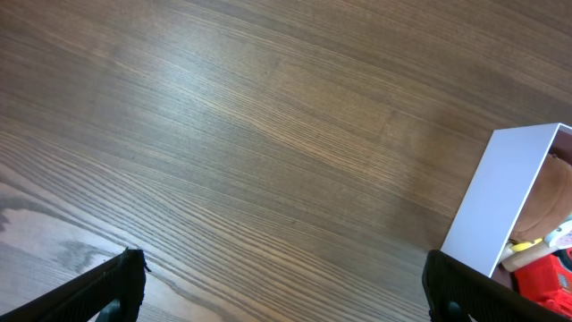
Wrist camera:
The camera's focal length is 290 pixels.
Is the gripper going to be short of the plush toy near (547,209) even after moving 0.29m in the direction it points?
nope

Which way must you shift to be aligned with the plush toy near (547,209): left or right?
right

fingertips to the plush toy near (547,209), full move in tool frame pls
right by 0.278m; down by 0.108m; forward by 0.181m

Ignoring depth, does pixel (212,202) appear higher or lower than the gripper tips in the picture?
higher

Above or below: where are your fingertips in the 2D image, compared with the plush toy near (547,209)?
below

